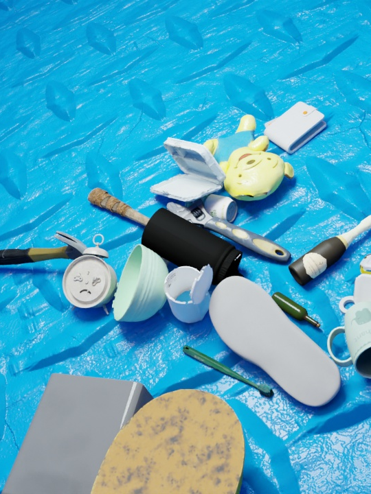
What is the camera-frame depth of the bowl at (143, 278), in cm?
118.6
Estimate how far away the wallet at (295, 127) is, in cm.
139.7
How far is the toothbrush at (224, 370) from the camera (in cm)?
108.0
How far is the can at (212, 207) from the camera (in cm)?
130.1
